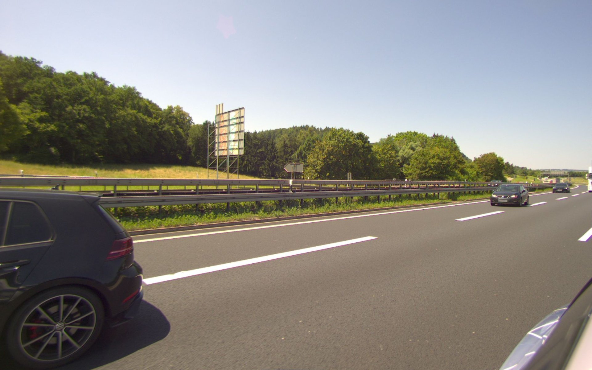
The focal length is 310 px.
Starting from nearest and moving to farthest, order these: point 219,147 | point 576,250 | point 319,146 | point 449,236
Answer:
point 576,250 < point 449,236 < point 219,147 < point 319,146

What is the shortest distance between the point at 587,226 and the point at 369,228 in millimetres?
7537

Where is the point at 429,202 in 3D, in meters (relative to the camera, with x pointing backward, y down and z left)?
(-21.28, 1.43, -9.54)

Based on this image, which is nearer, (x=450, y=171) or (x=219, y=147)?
(x=219, y=147)

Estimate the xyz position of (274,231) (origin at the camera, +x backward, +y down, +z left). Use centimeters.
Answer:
(-952, 148, 55)

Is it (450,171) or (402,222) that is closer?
(402,222)

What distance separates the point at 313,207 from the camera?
1449cm

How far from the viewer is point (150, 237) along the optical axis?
8.34 m

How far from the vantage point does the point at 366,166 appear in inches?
2121

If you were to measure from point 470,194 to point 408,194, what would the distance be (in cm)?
981

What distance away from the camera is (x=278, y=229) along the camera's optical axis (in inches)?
385

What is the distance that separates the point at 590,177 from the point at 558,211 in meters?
46.5

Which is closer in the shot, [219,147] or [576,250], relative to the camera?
[576,250]

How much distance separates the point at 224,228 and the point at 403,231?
567cm

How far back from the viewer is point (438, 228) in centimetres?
985

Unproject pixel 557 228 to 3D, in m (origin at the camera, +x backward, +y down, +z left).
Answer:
(-9.79, 1.46, -8.50)

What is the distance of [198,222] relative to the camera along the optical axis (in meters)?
10.4

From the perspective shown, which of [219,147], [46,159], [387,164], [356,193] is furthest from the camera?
[46,159]

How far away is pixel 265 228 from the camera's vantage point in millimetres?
10066

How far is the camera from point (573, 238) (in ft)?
26.3

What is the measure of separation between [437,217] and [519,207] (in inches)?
341

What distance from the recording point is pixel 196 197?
36.0 feet

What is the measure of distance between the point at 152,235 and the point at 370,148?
158ft
